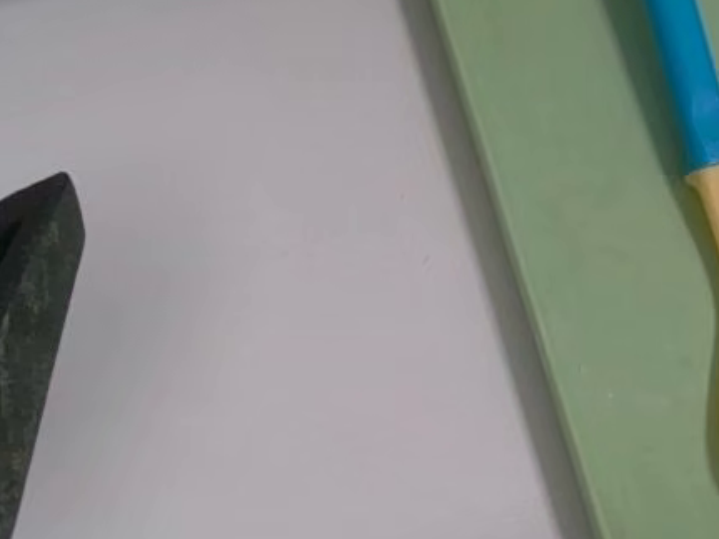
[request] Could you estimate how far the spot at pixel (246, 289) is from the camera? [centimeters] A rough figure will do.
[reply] 30 centimeters
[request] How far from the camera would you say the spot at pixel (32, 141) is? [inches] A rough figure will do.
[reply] 12 inches
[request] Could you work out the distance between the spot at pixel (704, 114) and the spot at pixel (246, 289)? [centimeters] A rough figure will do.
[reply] 14 centimeters
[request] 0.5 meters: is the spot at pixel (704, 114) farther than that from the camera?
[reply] no
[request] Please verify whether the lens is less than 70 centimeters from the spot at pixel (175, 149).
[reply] yes
